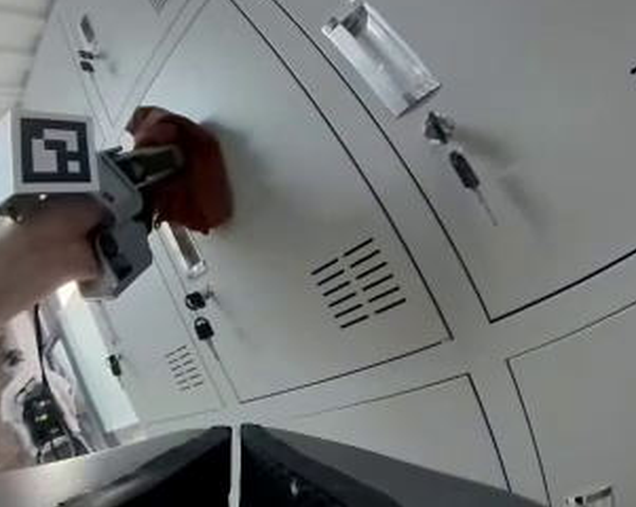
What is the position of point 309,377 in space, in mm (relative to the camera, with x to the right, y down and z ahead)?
(-5, 122, 307)

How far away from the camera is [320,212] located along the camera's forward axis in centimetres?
28.2

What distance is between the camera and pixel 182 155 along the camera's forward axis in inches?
11.95

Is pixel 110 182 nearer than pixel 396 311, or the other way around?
pixel 110 182

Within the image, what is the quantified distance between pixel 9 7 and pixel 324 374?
2.088 metres

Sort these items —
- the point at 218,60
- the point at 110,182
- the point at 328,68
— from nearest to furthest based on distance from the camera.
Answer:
the point at 110,182
the point at 328,68
the point at 218,60

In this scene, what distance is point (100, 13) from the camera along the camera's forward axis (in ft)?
1.276

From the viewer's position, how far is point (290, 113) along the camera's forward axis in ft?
0.921

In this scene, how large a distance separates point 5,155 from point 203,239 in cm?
22.2

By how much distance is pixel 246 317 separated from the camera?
0.334m

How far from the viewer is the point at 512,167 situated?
21.6cm

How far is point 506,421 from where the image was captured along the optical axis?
23.2 cm

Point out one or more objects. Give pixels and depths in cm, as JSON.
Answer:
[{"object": "cloth", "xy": [191, 174], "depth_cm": 31.5}]

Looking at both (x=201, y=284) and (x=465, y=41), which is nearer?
(x=465, y=41)

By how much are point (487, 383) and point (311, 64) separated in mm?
296

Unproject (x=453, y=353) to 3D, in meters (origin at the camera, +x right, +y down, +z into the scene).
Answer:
(0.108, 0.076, 0.248)

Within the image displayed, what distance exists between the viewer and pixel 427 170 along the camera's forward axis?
24.1cm

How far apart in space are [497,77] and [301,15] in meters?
0.173
